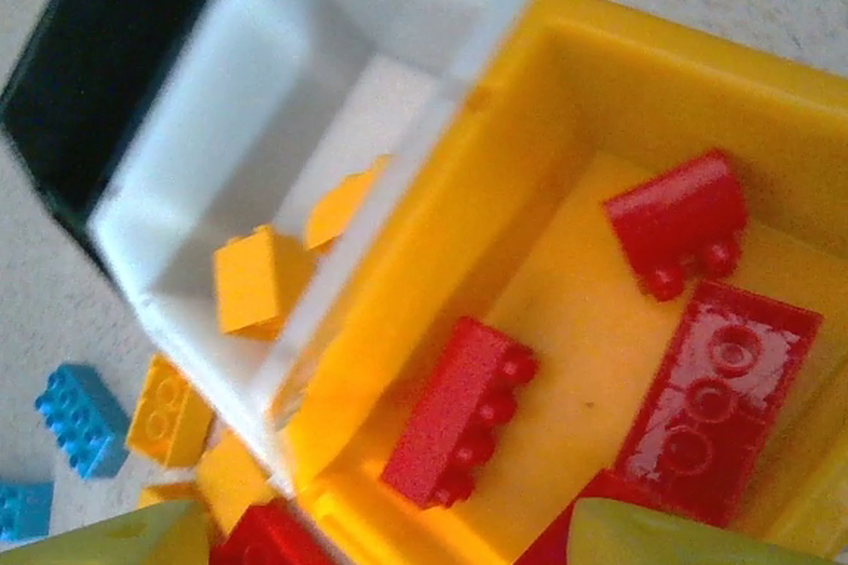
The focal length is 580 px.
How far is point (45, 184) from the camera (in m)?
0.31
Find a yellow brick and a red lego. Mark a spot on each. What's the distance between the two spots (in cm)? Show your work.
Yellow brick: pixel (173, 414), depth ≈ 27.4 cm
Red lego: pixel (681, 219), depth ≈ 15.5 cm
Offset in the image plane ≈ 19.3 cm
Depth offset = 27.4 - 15.5 = 11.9 cm
Straight-line distance = sqrt(offset in the image plane^2 + depth offset^2) = sqrt(19.3^2 + 11.9^2) = 22.7 cm
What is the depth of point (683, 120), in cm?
14.8
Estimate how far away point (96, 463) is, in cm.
29.9
